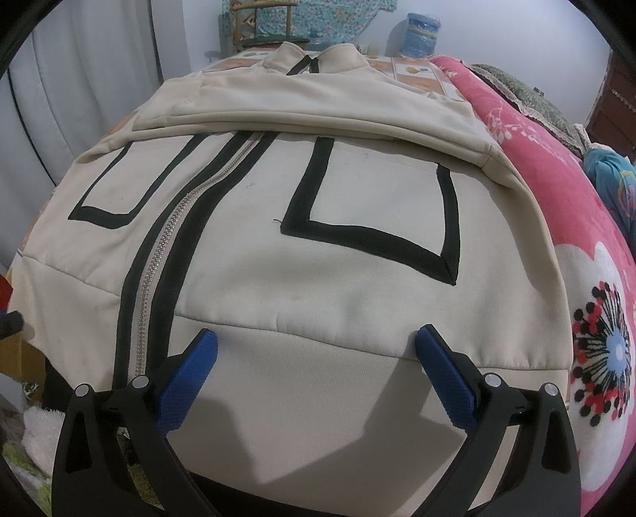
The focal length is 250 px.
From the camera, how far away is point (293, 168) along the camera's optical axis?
0.177m

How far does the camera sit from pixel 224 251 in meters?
0.131

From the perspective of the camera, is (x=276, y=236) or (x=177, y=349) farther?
(x=276, y=236)

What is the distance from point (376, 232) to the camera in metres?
0.141

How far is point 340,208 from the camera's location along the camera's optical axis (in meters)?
0.151

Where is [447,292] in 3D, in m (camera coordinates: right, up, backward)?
(0.075, -0.017, -0.124)

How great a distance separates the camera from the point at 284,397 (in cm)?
10.3

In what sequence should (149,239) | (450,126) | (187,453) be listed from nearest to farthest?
(187,453) < (149,239) < (450,126)

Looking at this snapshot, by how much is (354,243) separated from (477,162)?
161mm

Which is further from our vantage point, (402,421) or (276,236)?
(276,236)

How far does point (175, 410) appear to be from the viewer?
0.206 feet

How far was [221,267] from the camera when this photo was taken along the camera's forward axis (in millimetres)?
126

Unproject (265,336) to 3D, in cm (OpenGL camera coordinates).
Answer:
(-2.3, -3.5, -11.1)

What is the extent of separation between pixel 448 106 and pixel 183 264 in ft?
1.252

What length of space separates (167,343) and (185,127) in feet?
0.708

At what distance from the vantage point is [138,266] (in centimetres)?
11.7

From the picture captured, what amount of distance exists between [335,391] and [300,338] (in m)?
0.031

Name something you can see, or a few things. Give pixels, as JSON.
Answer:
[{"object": "pink floral blanket", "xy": [557, 239]}]
